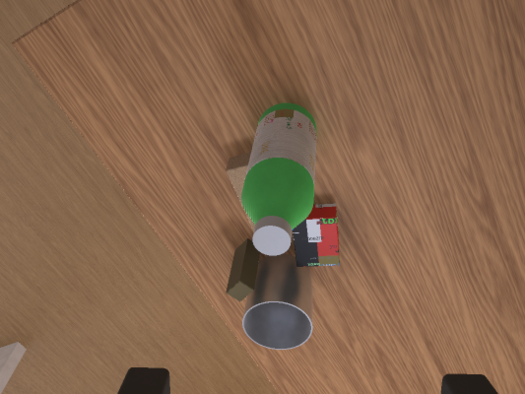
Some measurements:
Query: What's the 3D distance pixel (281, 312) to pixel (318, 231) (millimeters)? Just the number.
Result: 141
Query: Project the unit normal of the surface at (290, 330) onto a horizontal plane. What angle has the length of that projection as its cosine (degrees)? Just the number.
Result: 1
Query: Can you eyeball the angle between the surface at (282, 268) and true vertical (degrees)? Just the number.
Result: 3
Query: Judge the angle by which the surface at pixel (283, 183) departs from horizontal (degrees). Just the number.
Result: 64
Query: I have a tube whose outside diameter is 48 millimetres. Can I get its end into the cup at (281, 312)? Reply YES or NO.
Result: YES.
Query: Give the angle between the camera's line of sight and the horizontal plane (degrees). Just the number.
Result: 56
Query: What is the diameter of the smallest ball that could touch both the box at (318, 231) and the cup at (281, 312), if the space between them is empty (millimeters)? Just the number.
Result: 6
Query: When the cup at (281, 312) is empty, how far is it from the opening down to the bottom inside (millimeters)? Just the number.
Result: 85
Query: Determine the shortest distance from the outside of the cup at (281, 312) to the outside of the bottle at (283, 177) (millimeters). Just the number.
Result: 136
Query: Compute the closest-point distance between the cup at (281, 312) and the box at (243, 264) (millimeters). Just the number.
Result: 10
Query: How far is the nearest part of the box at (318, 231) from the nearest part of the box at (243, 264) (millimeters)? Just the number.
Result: 45
